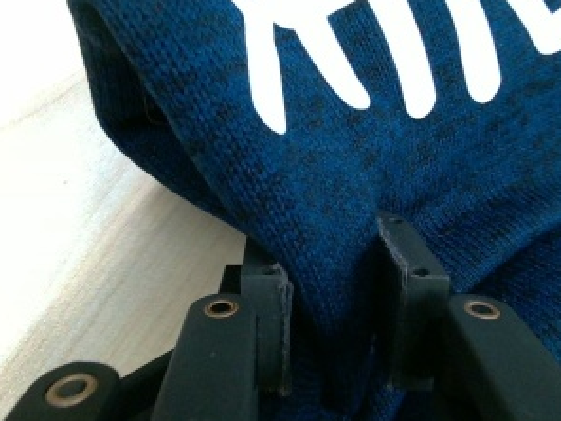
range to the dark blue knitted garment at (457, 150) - 12.9 centimeters
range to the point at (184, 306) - 12.4 centimeters
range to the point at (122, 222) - 12.4 centimeters
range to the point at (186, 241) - 12.8 centimeters
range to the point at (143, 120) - 9.6 centimeters
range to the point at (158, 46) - 7.4 centimeters
